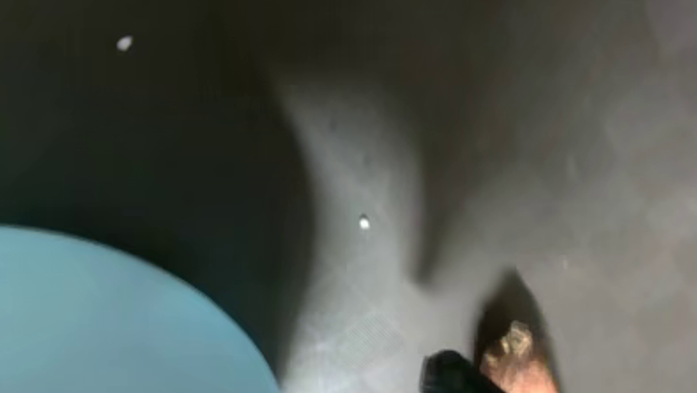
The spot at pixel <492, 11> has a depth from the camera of eight centimetres.
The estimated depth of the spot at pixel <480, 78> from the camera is nine centimetres.
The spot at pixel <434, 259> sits eleven centimetres from the camera.
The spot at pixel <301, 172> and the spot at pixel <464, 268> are four centimetres apart.
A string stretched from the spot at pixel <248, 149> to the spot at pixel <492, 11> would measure four centimetres.
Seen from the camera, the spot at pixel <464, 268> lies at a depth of eleven centimetres.
